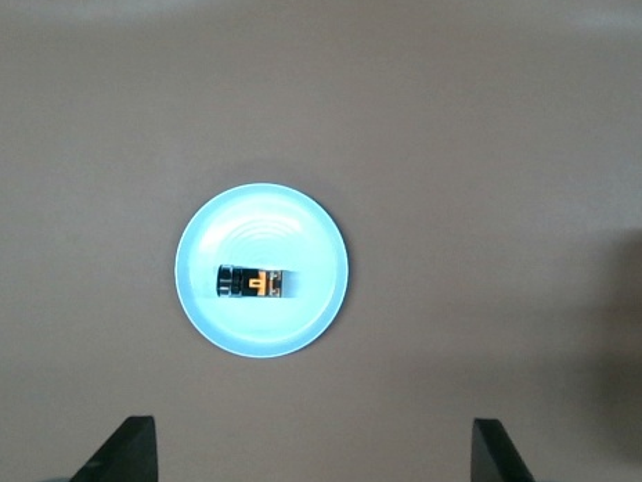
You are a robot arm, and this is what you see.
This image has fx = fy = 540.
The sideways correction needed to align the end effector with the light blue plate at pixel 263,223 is 8.2 cm to the left.
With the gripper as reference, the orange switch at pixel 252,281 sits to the left.
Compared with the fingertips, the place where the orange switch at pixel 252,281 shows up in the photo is higher.
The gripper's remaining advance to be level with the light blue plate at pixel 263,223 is 42.8 cm.
